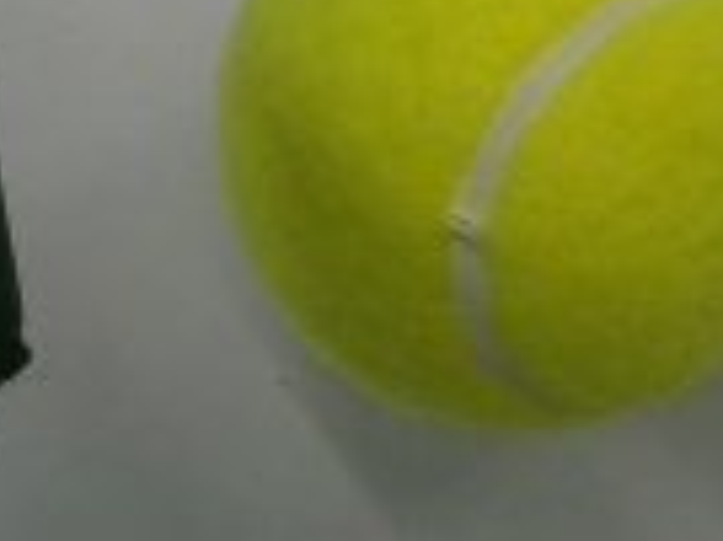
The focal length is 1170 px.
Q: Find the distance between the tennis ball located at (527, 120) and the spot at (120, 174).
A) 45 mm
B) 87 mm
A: B
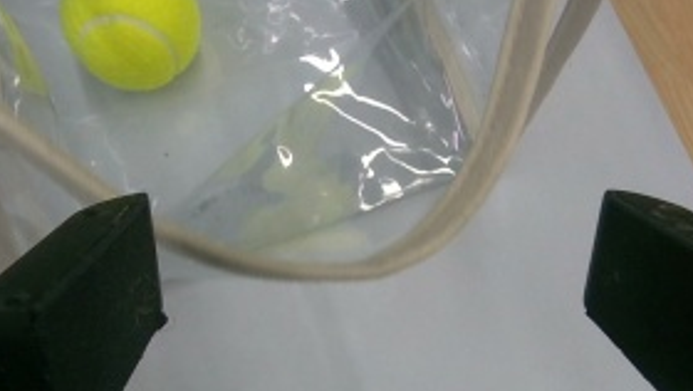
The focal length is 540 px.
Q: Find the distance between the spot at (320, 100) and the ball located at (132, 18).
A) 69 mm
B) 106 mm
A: B
